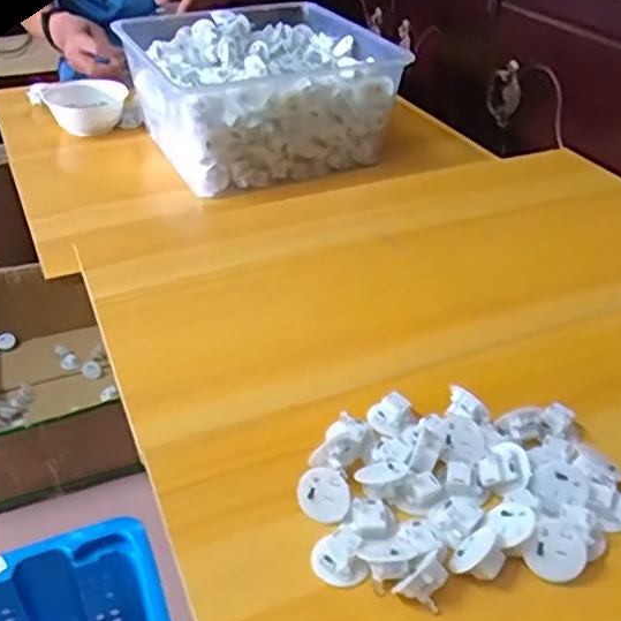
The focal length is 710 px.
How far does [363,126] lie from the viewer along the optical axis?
896mm

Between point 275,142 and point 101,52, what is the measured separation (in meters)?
0.478

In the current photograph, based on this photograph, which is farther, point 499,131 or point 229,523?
point 499,131

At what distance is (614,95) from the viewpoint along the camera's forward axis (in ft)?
2.661

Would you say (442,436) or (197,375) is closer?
(442,436)

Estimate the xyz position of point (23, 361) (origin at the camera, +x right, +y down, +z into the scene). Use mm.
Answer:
(-546, 97, 1356)

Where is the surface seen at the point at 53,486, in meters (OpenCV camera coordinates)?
(-0.399, 0.274, 1.106)

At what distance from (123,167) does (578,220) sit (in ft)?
2.013

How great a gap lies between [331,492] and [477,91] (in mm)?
841

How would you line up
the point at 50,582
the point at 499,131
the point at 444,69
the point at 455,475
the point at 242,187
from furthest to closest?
the point at 444,69 → the point at 499,131 → the point at 242,187 → the point at 50,582 → the point at 455,475

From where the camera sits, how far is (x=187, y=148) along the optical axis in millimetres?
827

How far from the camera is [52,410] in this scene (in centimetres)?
125.3

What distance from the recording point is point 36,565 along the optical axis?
683 millimetres

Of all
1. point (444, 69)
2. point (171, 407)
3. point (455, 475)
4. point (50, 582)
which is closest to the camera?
point (455, 475)

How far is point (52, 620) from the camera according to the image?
28.88 inches

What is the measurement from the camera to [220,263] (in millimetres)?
683

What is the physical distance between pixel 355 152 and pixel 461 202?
0.188m

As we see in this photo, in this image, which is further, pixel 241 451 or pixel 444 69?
pixel 444 69

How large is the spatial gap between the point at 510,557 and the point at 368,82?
2.037 feet

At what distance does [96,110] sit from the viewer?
0.997 metres

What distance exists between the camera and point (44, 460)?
107.3 cm

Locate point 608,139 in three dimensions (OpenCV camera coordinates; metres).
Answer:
(0.350, -0.200, 0.839)

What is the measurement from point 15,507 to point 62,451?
0.129 metres
